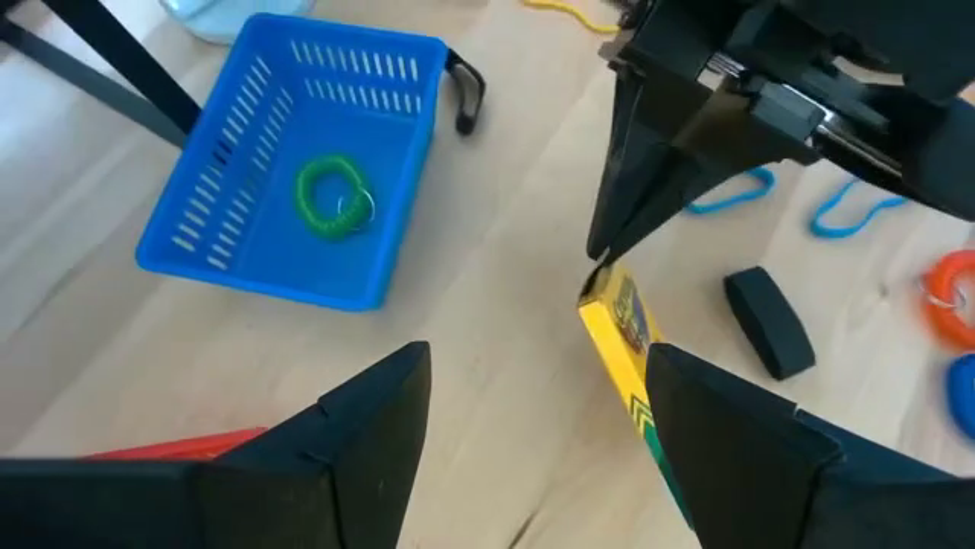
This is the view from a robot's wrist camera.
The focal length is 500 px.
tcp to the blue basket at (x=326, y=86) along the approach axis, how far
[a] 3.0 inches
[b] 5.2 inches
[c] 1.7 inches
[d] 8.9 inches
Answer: d
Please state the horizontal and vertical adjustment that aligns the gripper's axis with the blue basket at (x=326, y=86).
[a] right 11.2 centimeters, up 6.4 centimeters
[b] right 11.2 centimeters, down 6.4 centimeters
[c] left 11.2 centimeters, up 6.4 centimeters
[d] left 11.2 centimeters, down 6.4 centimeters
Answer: c
